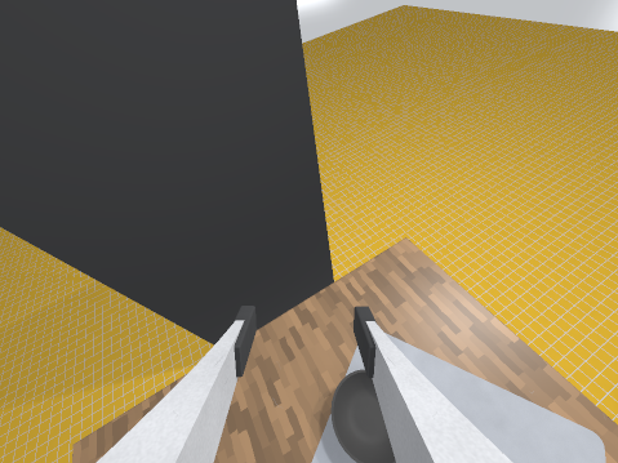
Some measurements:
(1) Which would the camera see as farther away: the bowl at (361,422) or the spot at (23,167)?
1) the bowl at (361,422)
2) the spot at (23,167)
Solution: 2
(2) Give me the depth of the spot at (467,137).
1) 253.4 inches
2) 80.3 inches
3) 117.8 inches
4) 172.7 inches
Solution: 2
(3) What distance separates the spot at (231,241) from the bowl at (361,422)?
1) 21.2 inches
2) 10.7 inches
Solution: 1
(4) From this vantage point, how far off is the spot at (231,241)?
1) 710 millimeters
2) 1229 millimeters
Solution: 1
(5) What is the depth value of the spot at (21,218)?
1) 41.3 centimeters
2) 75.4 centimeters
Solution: 1
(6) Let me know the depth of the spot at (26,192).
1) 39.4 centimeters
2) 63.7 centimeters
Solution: 1
